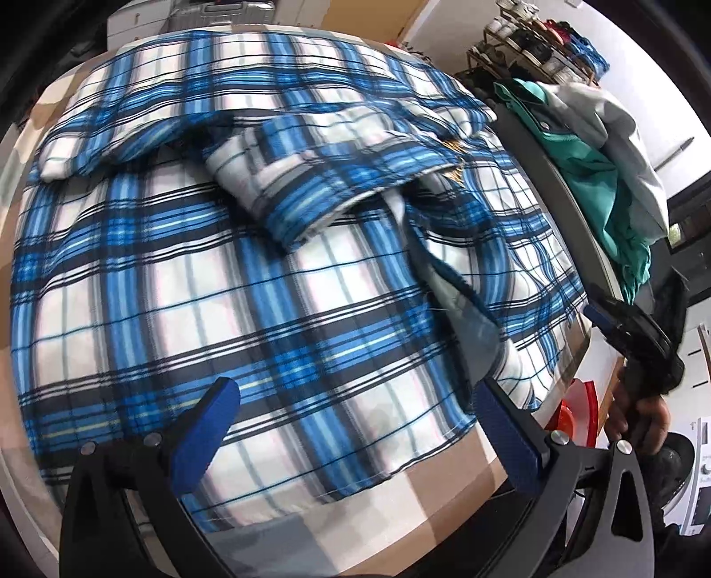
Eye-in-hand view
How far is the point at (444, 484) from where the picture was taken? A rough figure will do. ~145 mm
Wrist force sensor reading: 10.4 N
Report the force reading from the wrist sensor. 10.4 N
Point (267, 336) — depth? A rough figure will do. ~130 mm
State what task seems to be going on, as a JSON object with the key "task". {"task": "folding or spreading out a large cloth"}
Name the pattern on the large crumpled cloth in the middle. Blue, white and black plaid
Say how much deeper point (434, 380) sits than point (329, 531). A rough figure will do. ~49 mm
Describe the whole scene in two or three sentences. A large piece of checked fabric lies rumpled and partly folded over a surface with a paler checked covering, with gripper fingers at the bottom of the view. On the right, a hand is near another black device with a blue tip, and green and white cloths are draped over a dark gray surface. Shoes sit on a rack in the background, and there are white drawers at the top left.
